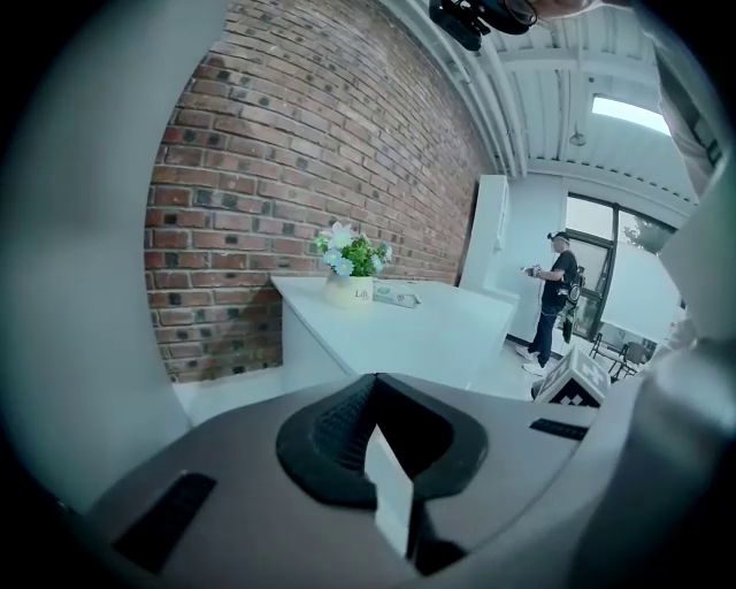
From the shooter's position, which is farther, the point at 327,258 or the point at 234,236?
the point at 234,236

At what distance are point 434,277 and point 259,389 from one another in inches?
52.54

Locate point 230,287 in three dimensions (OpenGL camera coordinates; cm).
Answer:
(-44.2, 2.1, -46.8)

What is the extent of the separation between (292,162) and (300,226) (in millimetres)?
218

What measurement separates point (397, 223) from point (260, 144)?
0.701 metres

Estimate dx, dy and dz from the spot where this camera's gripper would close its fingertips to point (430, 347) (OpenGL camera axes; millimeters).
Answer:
(99, -43, -183)

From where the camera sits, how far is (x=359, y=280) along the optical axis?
39.6 cm

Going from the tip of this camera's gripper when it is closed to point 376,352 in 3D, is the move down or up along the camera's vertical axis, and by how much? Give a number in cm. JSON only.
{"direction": "down", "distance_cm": 3.5}

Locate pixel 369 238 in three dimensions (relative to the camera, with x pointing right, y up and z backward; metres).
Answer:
(-0.003, 0.258, -0.797)

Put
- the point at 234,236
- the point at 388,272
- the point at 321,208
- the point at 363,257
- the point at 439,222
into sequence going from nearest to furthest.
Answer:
the point at 363,257 → the point at 234,236 → the point at 321,208 → the point at 388,272 → the point at 439,222

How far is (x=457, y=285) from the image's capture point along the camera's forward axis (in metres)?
1.796

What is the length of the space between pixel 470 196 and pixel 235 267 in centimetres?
194.1

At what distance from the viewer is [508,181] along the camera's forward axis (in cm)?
200.3

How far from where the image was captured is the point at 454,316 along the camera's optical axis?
499 millimetres

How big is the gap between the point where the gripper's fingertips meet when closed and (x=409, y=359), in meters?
0.157

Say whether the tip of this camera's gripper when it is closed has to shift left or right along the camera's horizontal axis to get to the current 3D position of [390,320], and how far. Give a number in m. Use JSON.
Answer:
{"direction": "right", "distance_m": 0.037}

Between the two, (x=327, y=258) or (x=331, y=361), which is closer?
(x=331, y=361)

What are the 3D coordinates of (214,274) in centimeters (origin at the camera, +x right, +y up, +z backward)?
(-46.9, 5.9, -42.4)

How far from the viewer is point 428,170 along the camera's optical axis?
932mm

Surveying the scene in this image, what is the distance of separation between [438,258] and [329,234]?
115.9cm

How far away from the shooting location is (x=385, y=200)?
2.588ft

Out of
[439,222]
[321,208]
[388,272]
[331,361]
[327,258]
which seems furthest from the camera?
[439,222]

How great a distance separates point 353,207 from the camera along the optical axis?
2.254 ft

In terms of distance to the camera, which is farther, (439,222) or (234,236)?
(439,222)

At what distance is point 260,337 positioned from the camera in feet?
1.901

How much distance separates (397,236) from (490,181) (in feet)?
4.422

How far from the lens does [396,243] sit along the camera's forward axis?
0.930 m
